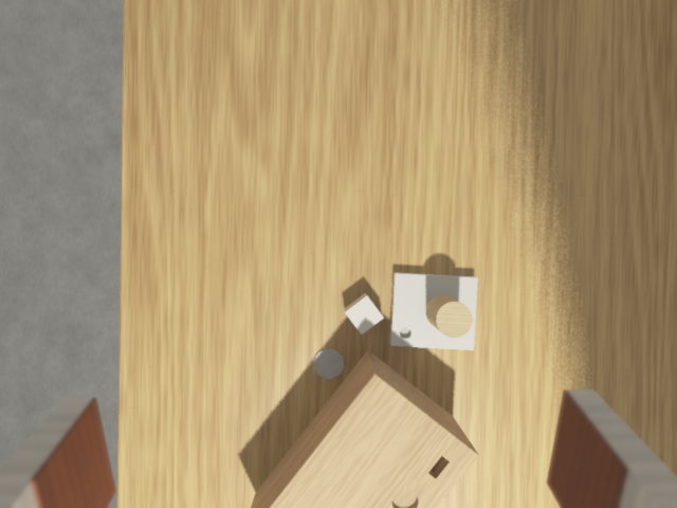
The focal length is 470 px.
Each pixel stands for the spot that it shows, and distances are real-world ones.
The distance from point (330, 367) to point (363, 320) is 2.1 inches.
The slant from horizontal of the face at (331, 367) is 0 deg.
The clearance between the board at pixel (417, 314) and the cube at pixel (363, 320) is 0.3 inches.
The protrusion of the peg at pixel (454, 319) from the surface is 1.6 inches.
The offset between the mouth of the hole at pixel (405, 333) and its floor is 0.2 inches.
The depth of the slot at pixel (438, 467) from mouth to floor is 0.4 inches.
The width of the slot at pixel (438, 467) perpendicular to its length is 0.3 inches.
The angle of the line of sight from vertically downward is 1 deg.
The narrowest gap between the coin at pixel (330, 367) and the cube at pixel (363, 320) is 1.0 inches.
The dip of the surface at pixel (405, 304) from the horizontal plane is 0 deg.
